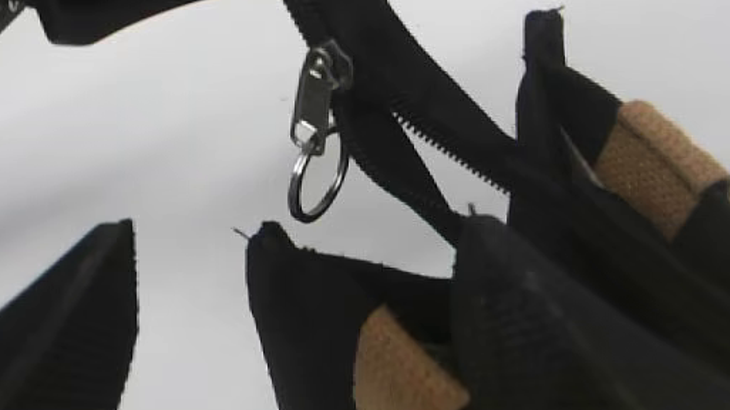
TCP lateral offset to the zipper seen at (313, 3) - 0.2 inches to the right
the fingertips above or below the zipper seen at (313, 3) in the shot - Below
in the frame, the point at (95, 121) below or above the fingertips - Above
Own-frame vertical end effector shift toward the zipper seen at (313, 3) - Up
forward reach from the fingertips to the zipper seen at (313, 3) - 2.0 inches
